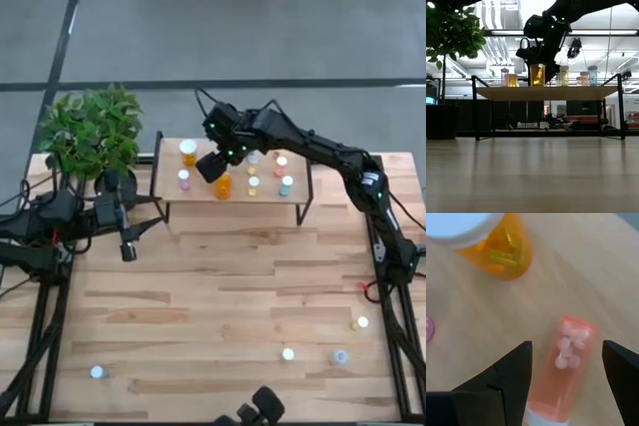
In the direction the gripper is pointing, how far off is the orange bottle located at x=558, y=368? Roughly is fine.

~1 centimeter

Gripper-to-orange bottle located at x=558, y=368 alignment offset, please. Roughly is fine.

1 centimeter to the left, then 2 centimeters down

